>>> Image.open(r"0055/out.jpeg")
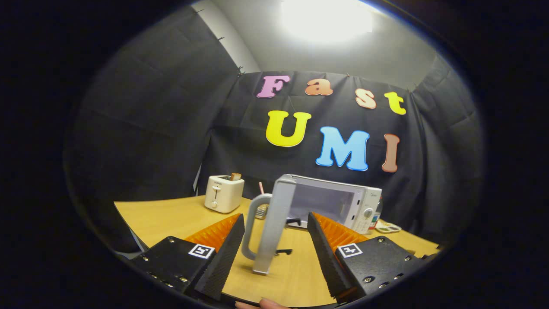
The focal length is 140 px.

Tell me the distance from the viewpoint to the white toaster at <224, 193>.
506 mm
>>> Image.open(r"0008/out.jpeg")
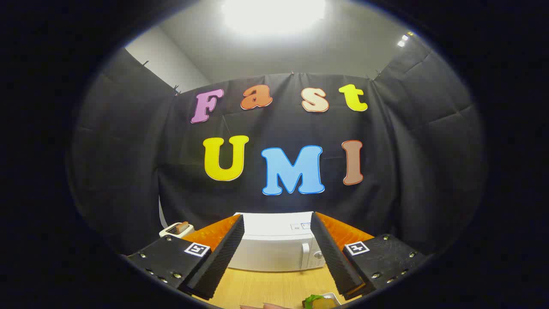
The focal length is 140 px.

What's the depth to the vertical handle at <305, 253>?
366 mm
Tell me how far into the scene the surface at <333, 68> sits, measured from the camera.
1656 mm
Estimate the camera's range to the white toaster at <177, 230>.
444 mm
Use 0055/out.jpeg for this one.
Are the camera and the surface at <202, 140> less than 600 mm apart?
no
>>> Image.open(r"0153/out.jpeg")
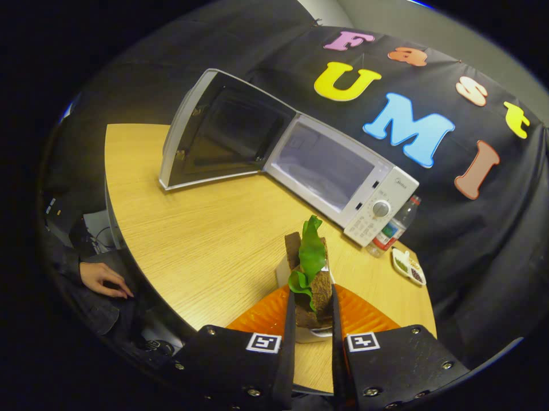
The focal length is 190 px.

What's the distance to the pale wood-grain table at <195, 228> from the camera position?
279 mm
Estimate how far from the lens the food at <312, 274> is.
128 mm
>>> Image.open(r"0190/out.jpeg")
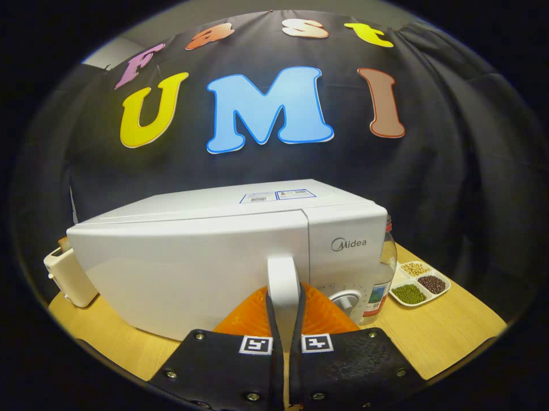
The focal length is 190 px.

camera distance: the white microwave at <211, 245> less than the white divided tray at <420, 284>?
yes
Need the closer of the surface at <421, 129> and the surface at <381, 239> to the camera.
the surface at <381, 239>
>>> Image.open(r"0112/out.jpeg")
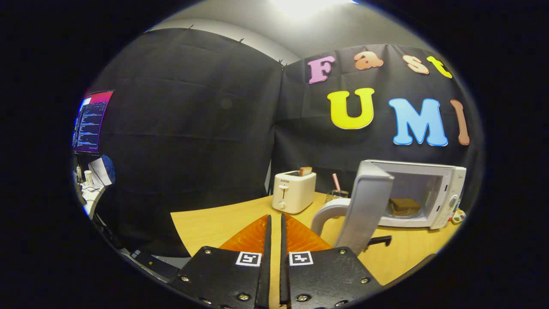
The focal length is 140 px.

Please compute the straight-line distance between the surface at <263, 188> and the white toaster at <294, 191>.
636 mm
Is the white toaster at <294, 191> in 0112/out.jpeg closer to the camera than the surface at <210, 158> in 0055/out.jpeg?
yes
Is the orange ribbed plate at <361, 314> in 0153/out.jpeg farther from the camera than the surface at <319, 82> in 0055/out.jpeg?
no
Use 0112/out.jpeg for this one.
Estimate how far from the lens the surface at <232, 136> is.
886 mm
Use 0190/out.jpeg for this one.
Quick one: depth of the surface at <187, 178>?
501 mm
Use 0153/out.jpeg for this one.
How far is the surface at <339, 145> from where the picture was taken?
438 mm
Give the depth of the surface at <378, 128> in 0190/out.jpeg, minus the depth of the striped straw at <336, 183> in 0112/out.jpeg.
-137 mm
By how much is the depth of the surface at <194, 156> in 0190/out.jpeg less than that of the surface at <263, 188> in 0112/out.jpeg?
595 mm
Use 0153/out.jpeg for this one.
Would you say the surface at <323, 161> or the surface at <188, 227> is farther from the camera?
the surface at <323, 161>
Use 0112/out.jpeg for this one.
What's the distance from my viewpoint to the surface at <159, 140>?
577 mm
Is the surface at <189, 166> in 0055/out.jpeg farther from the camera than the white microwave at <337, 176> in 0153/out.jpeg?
yes
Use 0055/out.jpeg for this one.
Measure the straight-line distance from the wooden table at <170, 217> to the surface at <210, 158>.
757 mm
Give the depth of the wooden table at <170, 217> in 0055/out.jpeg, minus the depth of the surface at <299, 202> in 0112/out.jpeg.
-170 mm
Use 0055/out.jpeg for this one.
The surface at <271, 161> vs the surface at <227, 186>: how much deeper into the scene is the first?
405 mm
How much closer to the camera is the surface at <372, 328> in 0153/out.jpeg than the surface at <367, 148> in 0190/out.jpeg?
405 mm
